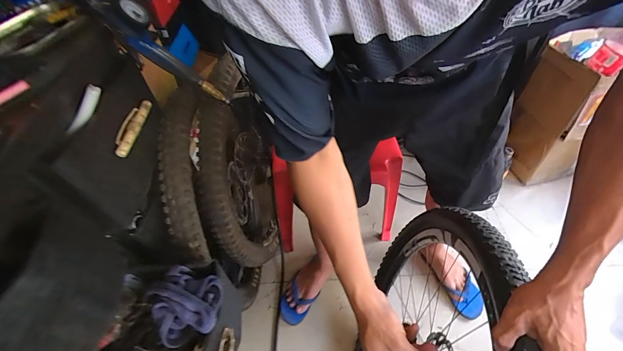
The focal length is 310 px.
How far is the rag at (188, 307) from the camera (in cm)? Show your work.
Endpoints: (179, 265), (178, 348)
True size ≈ 14.1 cm
Size in the image = sqrt((179 - 178)^2 + (348 - 265)^2) = 83 px
Distance = focal length * true size / size in the image = 310 * 14.1 / 83 = 52.7 cm
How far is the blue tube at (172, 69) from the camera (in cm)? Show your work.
Endpoints: (133, 37), (226, 103)
True size ≈ 24.2 cm
Size in the image = sqrt((226 - 133)^2 + (103 - 37)^2) = 114 px
Distance = focal length * true size / size in the image = 310 * 24.2 / 114 = 65.8 cm
